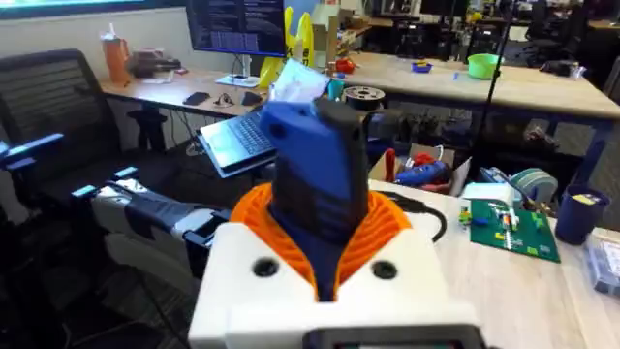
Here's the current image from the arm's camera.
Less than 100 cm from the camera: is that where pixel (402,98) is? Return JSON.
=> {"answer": false}
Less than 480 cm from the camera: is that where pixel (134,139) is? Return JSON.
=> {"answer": true}
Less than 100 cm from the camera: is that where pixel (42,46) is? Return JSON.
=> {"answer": false}
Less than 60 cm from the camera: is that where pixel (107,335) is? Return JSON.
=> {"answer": false}
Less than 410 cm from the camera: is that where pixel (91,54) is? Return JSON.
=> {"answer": true}
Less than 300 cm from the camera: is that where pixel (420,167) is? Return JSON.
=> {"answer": true}
